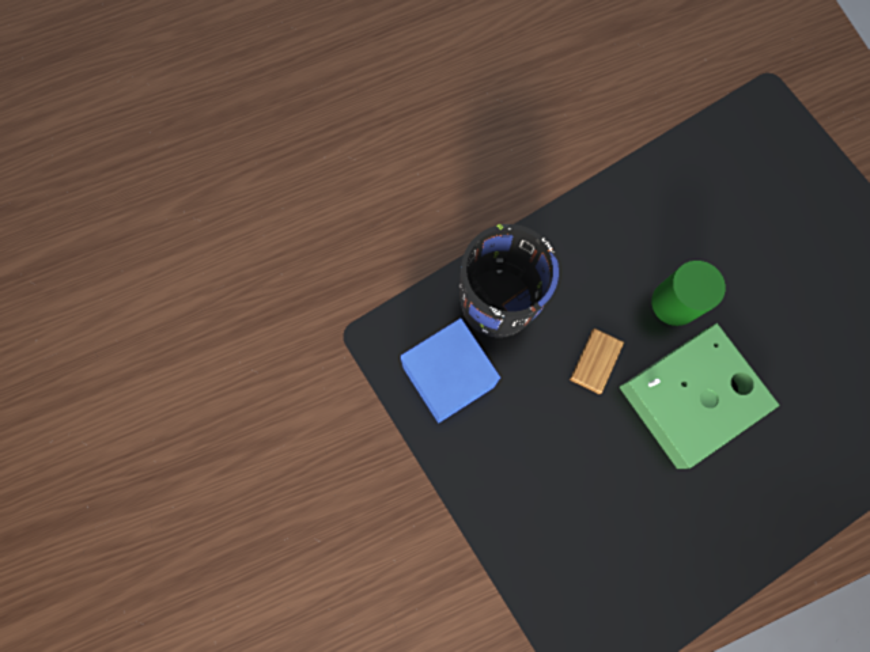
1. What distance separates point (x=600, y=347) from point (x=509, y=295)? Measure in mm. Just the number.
100
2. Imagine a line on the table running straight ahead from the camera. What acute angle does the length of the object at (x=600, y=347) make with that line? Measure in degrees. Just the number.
25
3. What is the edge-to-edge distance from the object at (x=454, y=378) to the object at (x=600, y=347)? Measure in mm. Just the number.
74
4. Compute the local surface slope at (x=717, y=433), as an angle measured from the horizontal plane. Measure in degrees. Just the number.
0
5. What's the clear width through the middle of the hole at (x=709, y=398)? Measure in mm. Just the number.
17
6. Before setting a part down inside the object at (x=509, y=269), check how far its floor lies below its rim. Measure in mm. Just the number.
98
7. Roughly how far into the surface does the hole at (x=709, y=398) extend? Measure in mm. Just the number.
4
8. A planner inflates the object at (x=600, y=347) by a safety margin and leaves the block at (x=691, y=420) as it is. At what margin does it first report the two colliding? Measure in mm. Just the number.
15
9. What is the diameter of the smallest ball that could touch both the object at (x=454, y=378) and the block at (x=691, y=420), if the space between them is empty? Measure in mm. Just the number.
121
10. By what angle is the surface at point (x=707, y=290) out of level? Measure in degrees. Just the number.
0
